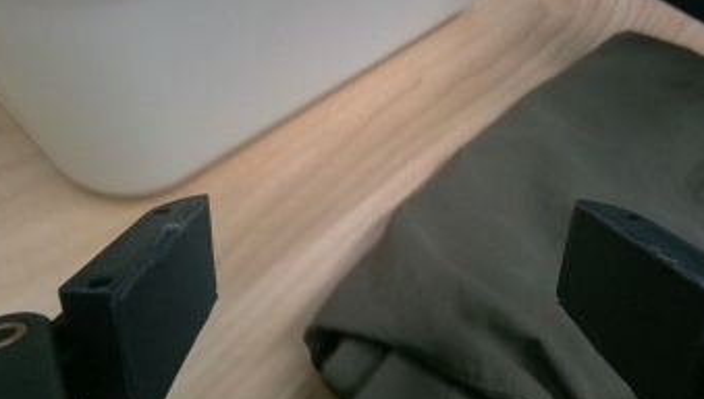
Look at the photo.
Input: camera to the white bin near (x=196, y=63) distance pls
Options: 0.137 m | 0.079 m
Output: 0.137 m
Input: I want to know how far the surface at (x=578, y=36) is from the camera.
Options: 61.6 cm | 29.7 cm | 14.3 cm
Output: 29.7 cm
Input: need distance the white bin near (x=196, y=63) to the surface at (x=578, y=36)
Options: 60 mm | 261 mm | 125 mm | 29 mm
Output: 261 mm
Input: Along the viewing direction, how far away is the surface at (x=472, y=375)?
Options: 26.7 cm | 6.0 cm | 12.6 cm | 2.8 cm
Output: 12.6 cm
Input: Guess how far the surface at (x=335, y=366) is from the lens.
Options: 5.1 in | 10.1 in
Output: 5.1 in
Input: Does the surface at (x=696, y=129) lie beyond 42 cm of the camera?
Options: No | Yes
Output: No
